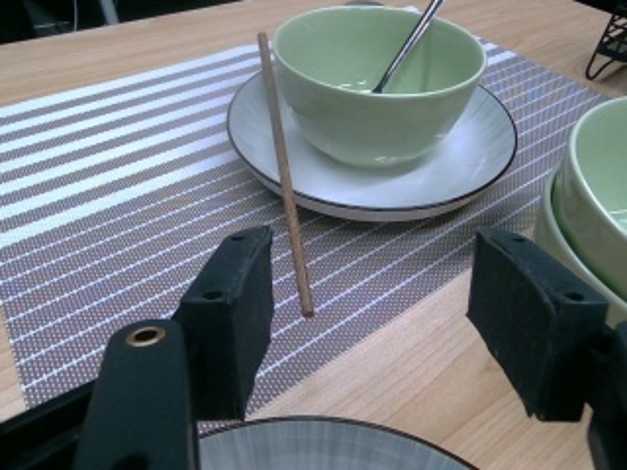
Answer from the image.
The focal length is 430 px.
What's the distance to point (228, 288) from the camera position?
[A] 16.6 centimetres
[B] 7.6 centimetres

B

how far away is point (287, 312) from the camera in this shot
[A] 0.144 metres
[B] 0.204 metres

B

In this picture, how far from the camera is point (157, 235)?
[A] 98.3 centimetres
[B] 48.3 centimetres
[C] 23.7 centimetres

C

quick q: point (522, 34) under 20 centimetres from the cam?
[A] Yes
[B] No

B

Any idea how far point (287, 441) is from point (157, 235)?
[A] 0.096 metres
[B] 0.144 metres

B

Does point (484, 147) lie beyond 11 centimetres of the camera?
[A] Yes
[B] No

A

